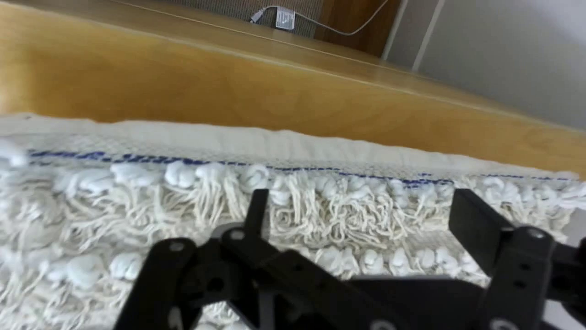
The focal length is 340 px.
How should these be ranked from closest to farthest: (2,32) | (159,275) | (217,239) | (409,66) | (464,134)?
(159,275)
(217,239)
(2,32)
(464,134)
(409,66)

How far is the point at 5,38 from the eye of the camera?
21.3cm

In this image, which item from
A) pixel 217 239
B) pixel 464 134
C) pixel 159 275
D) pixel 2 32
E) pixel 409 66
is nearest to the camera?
pixel 159 275

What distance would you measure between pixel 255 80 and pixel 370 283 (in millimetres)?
202

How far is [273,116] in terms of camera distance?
10.89 inches

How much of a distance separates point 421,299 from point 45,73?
0.264 metres

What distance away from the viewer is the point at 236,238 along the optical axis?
11.4cm

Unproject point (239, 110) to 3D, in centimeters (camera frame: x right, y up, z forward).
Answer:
(-4.5, 4.4, 26.9)

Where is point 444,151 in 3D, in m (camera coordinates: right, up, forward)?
(0.147, 0.014, 0.331)

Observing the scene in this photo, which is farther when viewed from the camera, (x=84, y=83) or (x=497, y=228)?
(x=84, y=83)

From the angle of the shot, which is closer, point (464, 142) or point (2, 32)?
point (2, 32)

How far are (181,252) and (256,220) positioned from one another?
0.032 meters

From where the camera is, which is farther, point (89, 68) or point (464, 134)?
point (464, 134)

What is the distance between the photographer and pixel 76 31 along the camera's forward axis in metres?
0.220

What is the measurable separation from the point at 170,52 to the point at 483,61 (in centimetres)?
64.2

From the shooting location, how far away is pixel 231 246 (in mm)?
109

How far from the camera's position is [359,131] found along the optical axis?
302 mm

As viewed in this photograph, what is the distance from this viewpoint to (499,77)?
2.054 ft

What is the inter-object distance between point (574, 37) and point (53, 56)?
66.5 centimetres

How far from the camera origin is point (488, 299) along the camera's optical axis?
76mm

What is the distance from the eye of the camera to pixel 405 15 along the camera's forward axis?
95.3 centimetres

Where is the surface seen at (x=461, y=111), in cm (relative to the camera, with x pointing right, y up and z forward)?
(15.6, 5.1, 31.6)

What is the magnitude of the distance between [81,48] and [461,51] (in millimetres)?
731
